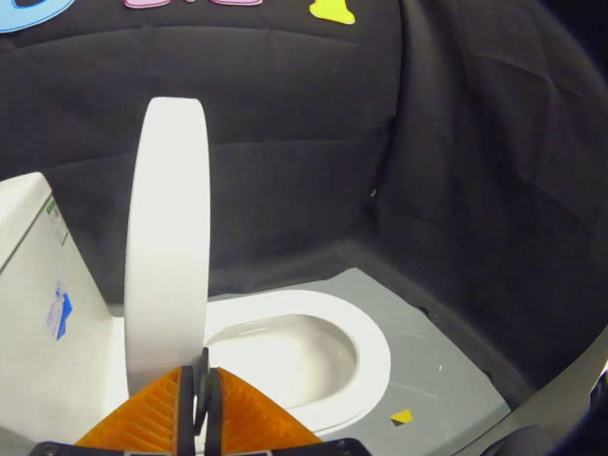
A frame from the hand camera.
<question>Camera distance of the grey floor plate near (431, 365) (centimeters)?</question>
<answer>Estimated at 87.0 centimeters.</answer>
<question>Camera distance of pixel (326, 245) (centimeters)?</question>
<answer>Estimated at 131.5 centimeters.</answer>
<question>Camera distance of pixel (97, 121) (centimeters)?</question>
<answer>Estimated at 62.0 centimeters.</answer>
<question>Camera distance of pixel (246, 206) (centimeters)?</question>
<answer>Estimated at 100.2 centimeters.</answer>
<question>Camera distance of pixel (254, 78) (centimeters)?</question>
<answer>Estimated at 76.0 centimeters.</answer>
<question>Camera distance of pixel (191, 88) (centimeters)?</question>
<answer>Estimated at 69.6 centimeters.</answer>
